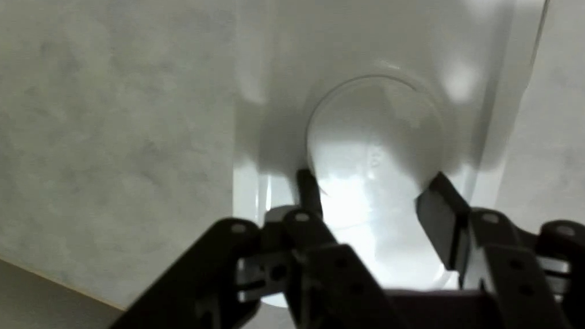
Query: Which of these two is further from the camera: the lid at pixel (382,16), point (29,156)? Answer in a sentence.
Result: Of the pair the lid at pixel (382,16) and point (29,156), the one farther out is point (29,156).
Query: Could you estimate how far point (301,276) is from the camera? Tell me briefly.
Result: Along the camera's viewing axis, point (301,276) is 10.8cm out.
Query: Tell me by how much point (40,310) is farther from the camera than point (160,169). Tell me briefly.
Result: The difference in camera distance, point (40,310) minus point (160,169), is 12.2cm.
Query: Distance of point (40,310) relative to point (104,133)? Answer in a sentence.
Result: A straight line from point (104,133) to point (40,310) would be 31.1cm long.
Query: Between the lid at pixel (382,16) and point (402,267), how far is it? Answer in a sentence.
Result: In the real scene, point (402,267) and the lid at pixel (382,16) are separated by 11.9cm, point to point.
Query: Check whether the distance from the camera to point (312,25) is below 8.4cm. (yes/no)
Result: no
Query: I'd like to know the distance between point (301,276) and point (160,169). Tell me briefly.
Result: The Euclidean distance from point (301,276) to point (160,169) measures 41.8cm.
Query: please estimate depth for point (402,267)
Use a full sentence.
Result: The distance from the camera to point (402,267) comes out to 21.0cm.
